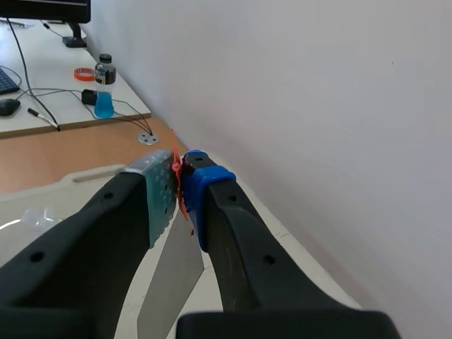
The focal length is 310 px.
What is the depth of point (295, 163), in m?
0.712
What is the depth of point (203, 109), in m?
0.959
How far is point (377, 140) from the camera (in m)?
0.550
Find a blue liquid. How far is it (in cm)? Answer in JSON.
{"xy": [104, 109], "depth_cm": 110.3}
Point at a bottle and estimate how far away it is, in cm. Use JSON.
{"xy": [105, 73], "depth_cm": 100.7}
